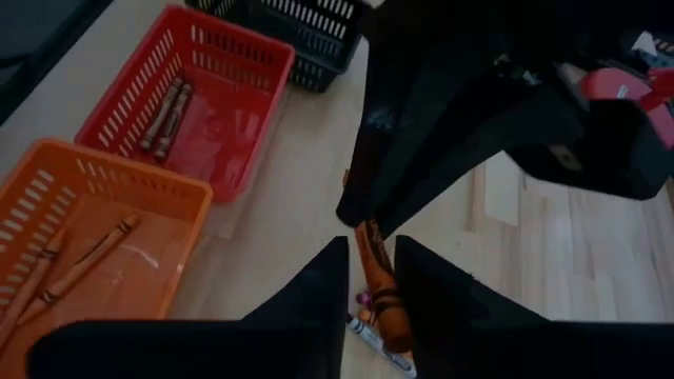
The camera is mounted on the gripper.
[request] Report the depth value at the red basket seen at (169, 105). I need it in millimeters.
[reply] Its depth is about 299 millimeters.
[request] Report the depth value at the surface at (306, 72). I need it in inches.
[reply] Roughly 13.0 inches.
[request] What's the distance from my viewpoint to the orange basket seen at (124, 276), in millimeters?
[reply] That's 244 millimeters.
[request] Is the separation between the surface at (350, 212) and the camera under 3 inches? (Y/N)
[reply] N
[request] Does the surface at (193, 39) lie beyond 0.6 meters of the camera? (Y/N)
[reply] N
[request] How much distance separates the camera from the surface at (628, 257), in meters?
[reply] Estimated at 0.394 meters.
